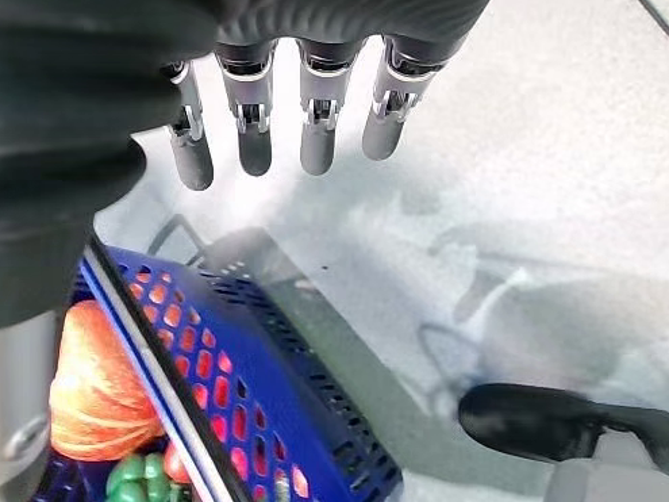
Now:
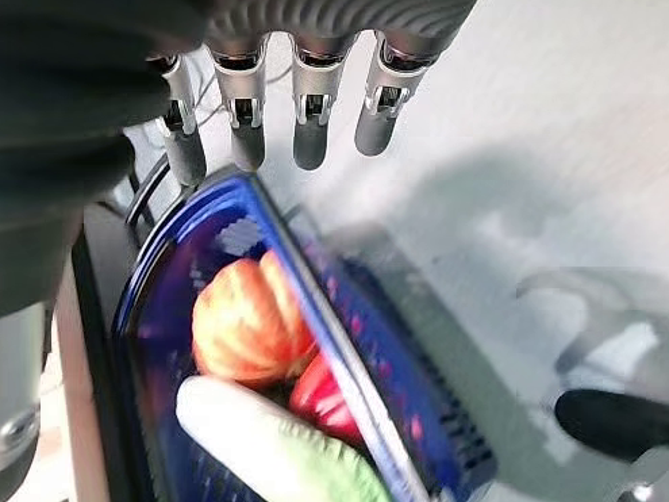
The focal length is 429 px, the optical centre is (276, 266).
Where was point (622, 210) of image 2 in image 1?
[493, 197]
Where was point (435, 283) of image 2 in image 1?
[326, 291]
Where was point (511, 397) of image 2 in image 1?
[414, 403]
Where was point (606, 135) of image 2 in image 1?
[469, 122]
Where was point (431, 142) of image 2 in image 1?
hidden
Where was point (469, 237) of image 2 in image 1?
[354, 238]
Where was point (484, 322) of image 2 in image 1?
[378, 327]
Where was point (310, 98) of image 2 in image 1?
on the gripper
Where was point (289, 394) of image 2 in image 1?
[170, 455]
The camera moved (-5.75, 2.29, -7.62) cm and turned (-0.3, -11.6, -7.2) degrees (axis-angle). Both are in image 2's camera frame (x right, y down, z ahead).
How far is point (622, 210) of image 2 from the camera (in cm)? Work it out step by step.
In image 1: (493, 197)
Lens distortion: small
Without the rotation = (493, 197) rotated by (0.3, 11.6, 7.2) degrees = (625, 222)
Shift in y = 222 - 210 = 12 px
Pixels from centre = 222 - 266 = -44 px
Depth = (focal length · move down - pixels from centre · move ahead) / shift = (429 · 2.29 - (-44) · (-7.62)) / 12 = (982.41 - 335.28) / 12 = 647.13 / 12 = 53.9 cm
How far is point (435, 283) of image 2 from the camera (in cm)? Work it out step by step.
In image 1: (326, 291)
Lens distortion: small
Without the rotation = (326, 291) rotated by (0.3, 11.6, 7.2) degrees = (414, 302)
Shift in x = 414 - 435 = -21 px
Pixels from centre = 414 - 276 = 138 px
Depth = (focal length · move right - pixels from centre · move ahead) / shift = (429 · (-5.75) - 138 · (-7.62)) / (-21) = (-2466.75 - (-1051.56)) / (-21) = -1415.19 / (-21) = 67.4 cm
